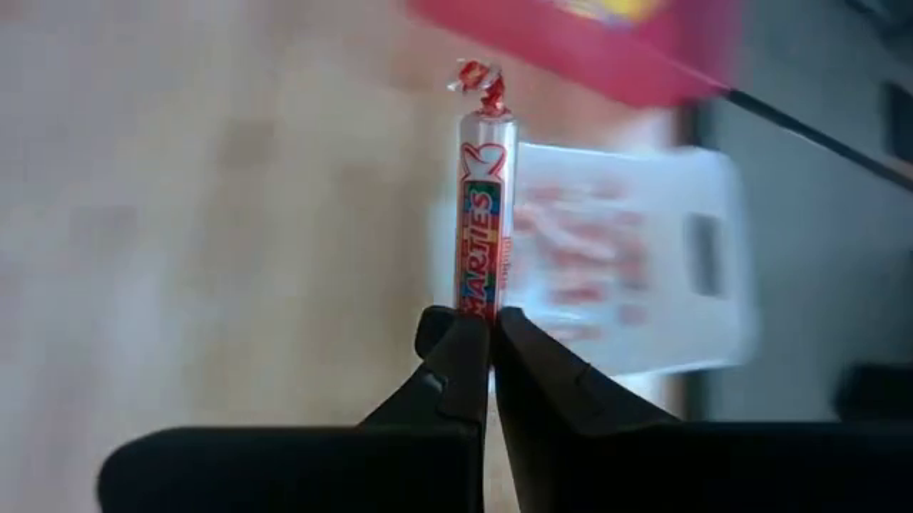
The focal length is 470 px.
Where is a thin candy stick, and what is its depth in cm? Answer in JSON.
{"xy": [484, 187], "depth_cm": 10.6}
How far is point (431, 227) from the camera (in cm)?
30.2
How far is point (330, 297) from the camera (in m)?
0.27
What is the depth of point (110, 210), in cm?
23.1
